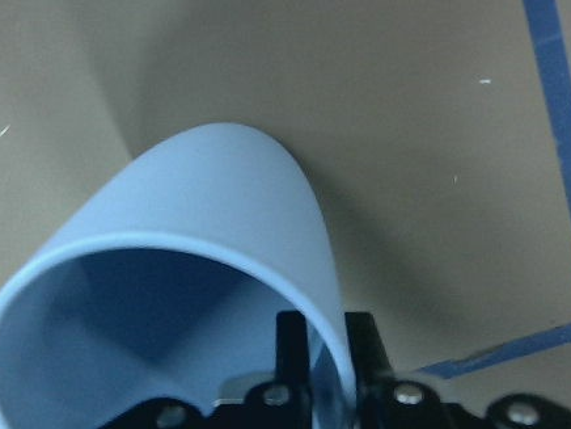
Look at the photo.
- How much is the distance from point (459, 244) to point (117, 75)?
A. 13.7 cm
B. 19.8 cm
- A
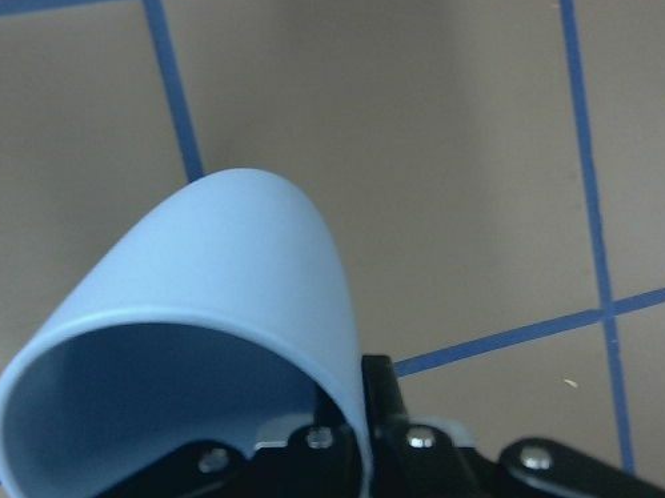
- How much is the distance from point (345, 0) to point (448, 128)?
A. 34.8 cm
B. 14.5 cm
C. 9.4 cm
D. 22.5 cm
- C
